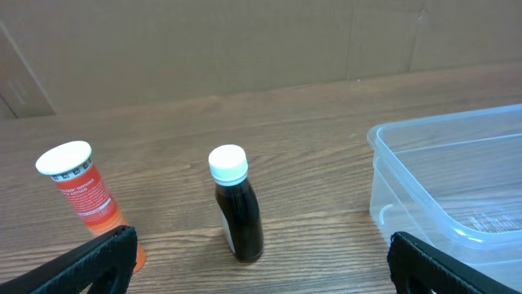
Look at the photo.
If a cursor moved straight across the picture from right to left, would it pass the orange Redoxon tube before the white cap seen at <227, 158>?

No

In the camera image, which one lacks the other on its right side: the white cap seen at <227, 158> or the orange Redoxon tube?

The white cap

